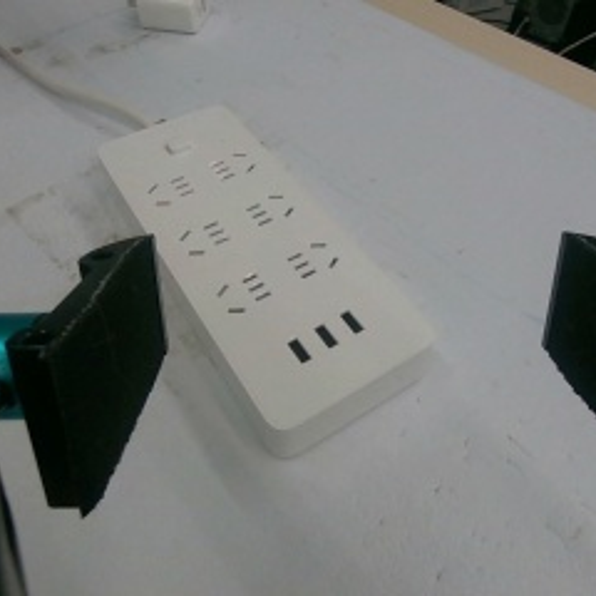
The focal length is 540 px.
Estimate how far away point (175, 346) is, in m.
0.26
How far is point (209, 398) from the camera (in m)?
0.25
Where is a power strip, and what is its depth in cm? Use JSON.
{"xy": [319, 338], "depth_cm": 23.2}
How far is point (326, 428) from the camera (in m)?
0.23
